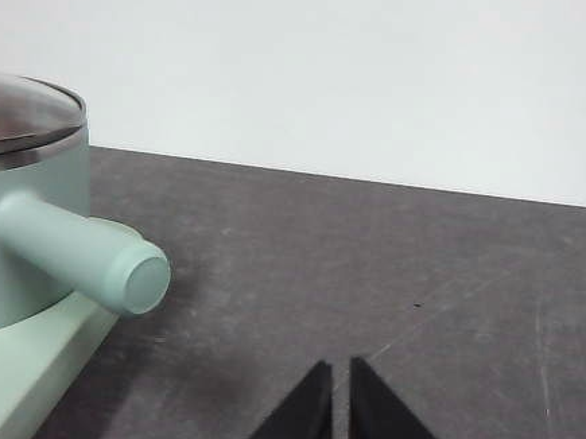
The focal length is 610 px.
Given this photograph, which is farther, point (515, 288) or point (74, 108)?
point (515, 288)

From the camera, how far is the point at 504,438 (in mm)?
337

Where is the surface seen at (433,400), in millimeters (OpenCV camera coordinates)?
(85, 111, 363)

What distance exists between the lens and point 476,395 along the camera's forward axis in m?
0.372

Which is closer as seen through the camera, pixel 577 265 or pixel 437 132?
pixel 577 265

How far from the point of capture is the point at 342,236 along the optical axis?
1.907ft

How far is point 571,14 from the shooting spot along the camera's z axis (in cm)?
64.6

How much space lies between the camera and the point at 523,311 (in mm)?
475

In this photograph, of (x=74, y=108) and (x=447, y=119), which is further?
(x=447, y=119)

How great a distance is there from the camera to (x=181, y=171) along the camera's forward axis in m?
0.706

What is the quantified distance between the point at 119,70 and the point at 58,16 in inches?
3.32

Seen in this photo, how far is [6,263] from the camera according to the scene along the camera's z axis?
0.292 meters

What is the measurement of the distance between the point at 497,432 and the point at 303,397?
0.922 feet

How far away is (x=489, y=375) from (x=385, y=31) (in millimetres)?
424

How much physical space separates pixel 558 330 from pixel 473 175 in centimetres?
30.7

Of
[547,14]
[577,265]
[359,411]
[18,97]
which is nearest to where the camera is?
[359,411]

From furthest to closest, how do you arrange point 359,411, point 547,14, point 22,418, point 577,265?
point 547,14, point 577,265, point 22,418, point 359,411

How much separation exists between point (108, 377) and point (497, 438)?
0.744 ft

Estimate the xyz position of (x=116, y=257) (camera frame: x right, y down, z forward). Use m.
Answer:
(-0.069, 0.015, 0.243)

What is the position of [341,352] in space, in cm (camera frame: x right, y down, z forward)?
(3.2, 8.9, 40.3)

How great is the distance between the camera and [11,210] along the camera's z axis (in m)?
0.281

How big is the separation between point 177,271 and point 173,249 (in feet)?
0.130

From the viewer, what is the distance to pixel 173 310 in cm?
43.3
